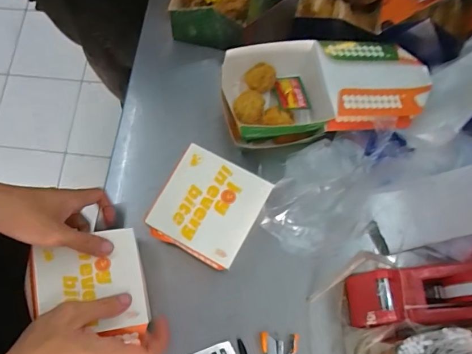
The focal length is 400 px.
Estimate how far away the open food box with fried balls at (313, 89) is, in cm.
49.0
